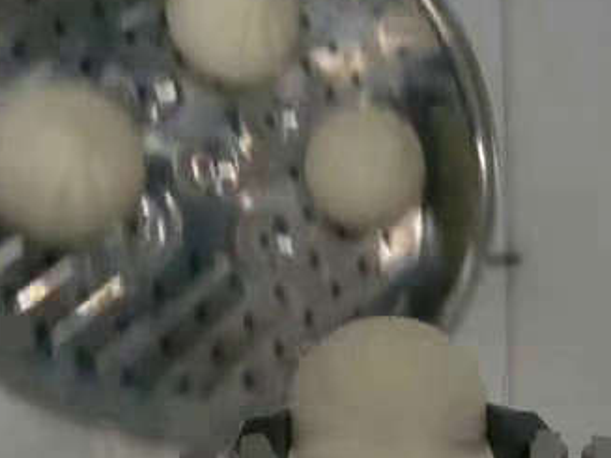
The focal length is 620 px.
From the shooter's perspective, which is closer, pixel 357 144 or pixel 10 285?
pixel 10 285

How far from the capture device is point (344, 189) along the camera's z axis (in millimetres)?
356

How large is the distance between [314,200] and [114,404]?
157mm

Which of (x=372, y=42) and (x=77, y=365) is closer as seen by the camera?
(x=77, y=365)

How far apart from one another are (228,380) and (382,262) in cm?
11.7

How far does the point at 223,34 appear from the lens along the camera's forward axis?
35.1 cm

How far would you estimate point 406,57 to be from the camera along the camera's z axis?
38.1cm

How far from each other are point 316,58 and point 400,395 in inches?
9.87

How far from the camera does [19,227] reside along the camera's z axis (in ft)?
1.000

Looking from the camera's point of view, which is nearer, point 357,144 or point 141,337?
point 141,337

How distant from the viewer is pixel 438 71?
1.212 feet

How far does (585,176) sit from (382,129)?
0.863 feet

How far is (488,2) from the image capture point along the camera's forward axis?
65.6 cm

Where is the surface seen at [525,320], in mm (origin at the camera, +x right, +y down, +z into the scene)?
(208, 86, 558)

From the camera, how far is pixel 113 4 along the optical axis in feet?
1.192

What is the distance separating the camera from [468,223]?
13.56 inches

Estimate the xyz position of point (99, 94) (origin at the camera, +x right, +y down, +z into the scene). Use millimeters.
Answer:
(-100, -65, 319)
